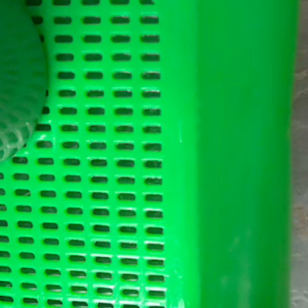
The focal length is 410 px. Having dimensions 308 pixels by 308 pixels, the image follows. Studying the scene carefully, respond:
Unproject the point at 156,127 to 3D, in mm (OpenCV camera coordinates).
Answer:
(3, -10, 171)

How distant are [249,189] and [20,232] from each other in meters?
0.151

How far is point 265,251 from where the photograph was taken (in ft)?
0.223

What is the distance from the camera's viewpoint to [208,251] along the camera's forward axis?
2.85 inches

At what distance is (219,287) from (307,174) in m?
0.100

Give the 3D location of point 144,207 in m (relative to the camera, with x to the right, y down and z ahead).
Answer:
(-0.003, 0.021, 0.177)

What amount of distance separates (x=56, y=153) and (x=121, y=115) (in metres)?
0.033

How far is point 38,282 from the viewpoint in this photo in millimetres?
197

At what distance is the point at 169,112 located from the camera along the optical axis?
0.167 m

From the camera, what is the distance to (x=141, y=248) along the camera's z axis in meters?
0.180

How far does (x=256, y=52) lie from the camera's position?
6.5cm

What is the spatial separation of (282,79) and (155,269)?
0.129 meters

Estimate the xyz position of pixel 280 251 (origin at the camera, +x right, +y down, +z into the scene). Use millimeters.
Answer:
(22, 16, 69)

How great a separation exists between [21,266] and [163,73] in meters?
0.104

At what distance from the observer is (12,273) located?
0.200m

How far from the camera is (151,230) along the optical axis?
0.589 ft

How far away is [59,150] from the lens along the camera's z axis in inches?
7.29

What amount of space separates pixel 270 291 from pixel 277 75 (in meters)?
0.035
